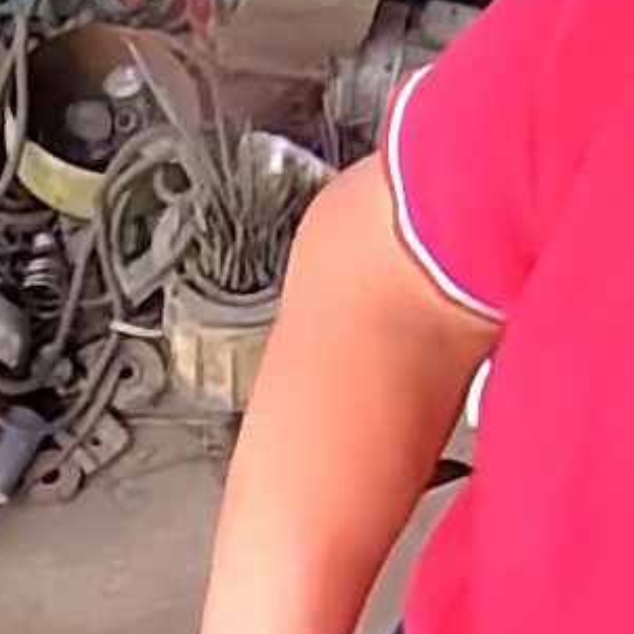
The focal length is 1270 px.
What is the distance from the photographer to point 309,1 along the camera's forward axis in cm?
147.5

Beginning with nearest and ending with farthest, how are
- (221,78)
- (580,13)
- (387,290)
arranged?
(580,13) < (387,290) < (221,78)

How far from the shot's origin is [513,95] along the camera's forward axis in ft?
1.341

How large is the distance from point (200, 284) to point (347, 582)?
929 millimetres

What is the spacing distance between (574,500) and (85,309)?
132.7 centimetres

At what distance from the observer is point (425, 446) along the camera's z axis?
0.537 m

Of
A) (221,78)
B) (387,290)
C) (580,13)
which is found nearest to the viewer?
(580,13)

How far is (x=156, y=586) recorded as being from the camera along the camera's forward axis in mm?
1543

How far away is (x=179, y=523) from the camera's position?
1587 mm

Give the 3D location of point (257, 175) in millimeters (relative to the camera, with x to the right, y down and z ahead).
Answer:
(-64, -151, 1350)

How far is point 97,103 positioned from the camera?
1.637 meters

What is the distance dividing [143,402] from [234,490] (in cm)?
111.4

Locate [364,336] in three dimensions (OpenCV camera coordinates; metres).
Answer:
(0.019, 0.008, 0.520)

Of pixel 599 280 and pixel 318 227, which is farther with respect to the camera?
pixel 318 227

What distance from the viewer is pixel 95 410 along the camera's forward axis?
160.9 centimetres

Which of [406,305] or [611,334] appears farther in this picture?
[406,305]

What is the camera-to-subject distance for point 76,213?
1.646m

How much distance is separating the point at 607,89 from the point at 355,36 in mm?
1251

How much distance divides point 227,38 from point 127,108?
0.266 meters

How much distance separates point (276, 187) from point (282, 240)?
0.069 metres

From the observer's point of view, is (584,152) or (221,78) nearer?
(584,152)

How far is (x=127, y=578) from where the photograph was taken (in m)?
1.550

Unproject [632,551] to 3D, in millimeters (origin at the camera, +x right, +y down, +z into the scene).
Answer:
(87, 65, 356)
